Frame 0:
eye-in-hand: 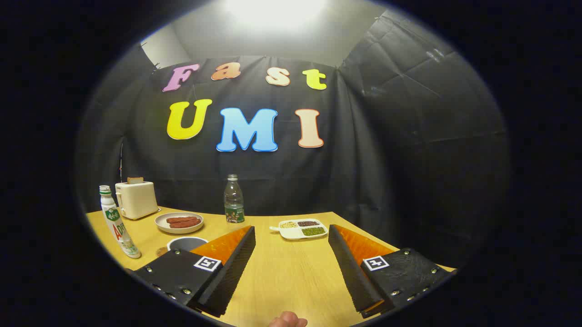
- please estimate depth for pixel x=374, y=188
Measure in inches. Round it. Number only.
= 29
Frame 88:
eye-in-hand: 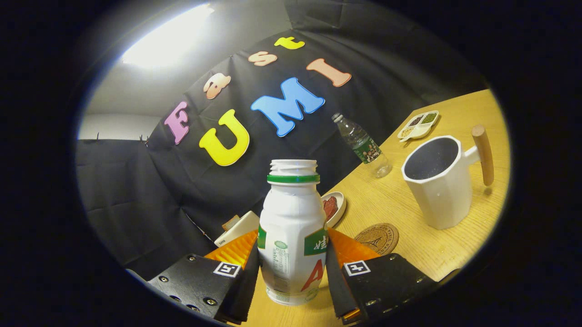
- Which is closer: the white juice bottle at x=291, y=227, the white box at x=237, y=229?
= white juice bottle
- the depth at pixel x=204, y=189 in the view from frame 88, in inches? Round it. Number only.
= 31
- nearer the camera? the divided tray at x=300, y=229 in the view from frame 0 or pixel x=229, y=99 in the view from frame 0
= divided tray at x=300, y=229 in the view from frame 0
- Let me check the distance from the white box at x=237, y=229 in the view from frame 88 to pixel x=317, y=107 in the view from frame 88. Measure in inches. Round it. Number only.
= 30
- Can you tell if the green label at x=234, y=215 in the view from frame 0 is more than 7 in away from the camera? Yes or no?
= Yes.
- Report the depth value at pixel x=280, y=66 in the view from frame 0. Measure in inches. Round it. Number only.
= 35
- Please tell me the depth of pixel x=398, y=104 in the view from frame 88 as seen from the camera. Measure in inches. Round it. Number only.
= 26
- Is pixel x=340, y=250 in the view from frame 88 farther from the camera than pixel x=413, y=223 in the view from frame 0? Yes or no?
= No.
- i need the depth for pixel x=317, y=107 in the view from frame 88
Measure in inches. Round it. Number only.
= 30
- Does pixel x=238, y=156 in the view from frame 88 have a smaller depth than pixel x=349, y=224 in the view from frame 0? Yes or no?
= No.
